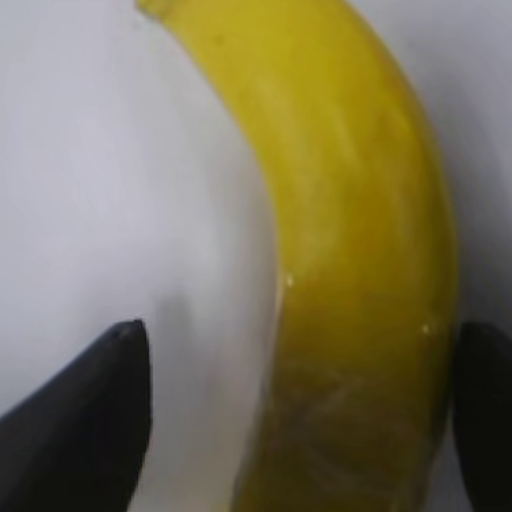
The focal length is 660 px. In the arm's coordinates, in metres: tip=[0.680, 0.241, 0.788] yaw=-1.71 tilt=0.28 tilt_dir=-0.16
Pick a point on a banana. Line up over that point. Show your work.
Banana: pixel (346, 281)
Where the gripper would land: (302, 374)
Gap right in the picture ≈ 0.006 m
Gap up in the picture ≈ 0.020 m
Picture right, in the arm's axes = (cos(yaw), sin(yaw)) = (cos(-1.71), sin(-1.71)) = (-0.139, -0.990)
Picture up, in the arm's axes = (-sin(yaw), cos(yaw)) = (0.990, -0.139)
Move = gap right × picture right + gap up × picture up = 0.006 × (-0.139, -0.990) + 0.020 × (0.990, -0.139) = (0.019, -0.009) m
Target = tip + move = (0.680, 0.241) + (0.019, -0.009) = (0.699, 0.232) m
Length of the move = √(0.019² + (-0.009)²) = 0.021 m
Lined up before moving (within 0.02 m)? 0.021 ≥ 0.02, so no
